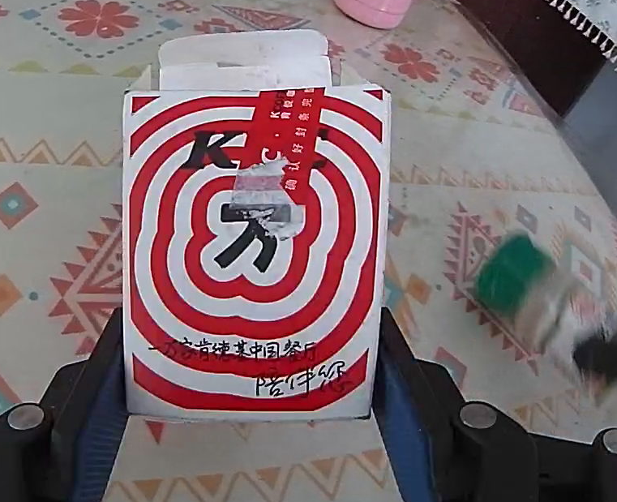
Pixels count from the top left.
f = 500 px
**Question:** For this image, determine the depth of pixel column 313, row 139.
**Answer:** Roughly 10.9 centimeters.

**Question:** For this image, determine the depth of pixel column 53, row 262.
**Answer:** Roughly 18.1 centimeters.

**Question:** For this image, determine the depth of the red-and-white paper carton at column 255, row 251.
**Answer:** Roughly 10.2 centimeters.

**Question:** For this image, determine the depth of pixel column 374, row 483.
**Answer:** Roughly 17.7 centimeters.

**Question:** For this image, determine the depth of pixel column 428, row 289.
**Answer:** Roughly 24.5 centimeters.

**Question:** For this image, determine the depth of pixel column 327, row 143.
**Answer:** Roughly 10.9 centimeters.

